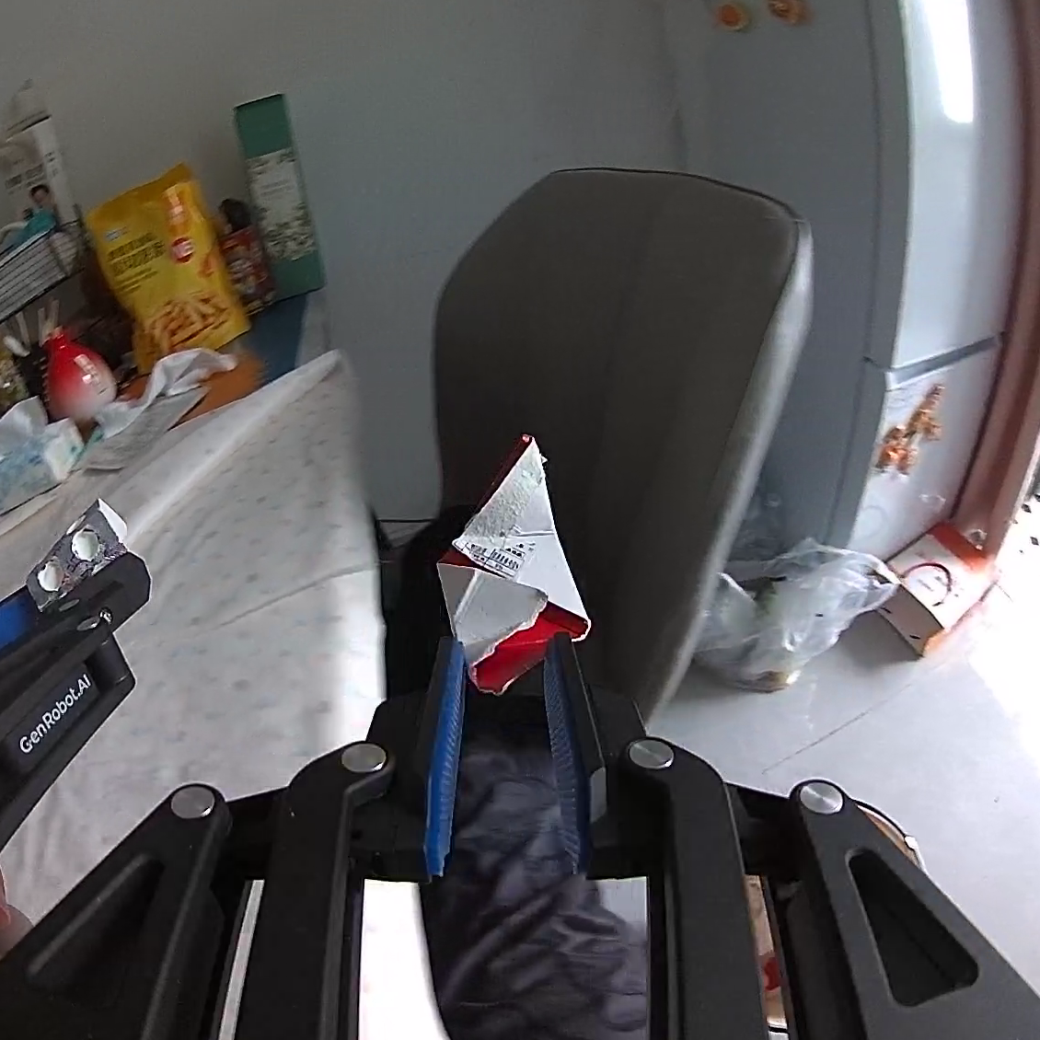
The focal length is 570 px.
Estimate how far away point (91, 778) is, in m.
0.235
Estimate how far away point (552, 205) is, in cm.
55.0
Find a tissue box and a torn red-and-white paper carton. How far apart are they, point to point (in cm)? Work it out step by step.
Tissue box: pixel (40, 465), depth ≈ 48.6 cm
Torn red-and-white paper carton: pixel (506, 577), depth ≈ 15.0 cm
Offset across the image ≈ 52.5 cm
Depth offset = 48.6 - 15.0 = 33.6 cm
Total distance = sqrt(offset across the image^2 + depth offset^2) = sqrt(52.5^2 + 33.6^2) = 62.3 cm
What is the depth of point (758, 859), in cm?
6.1
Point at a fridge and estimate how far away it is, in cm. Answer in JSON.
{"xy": [859, 99], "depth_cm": 49.3}
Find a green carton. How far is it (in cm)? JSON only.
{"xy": [266, 136], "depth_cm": 70.4}
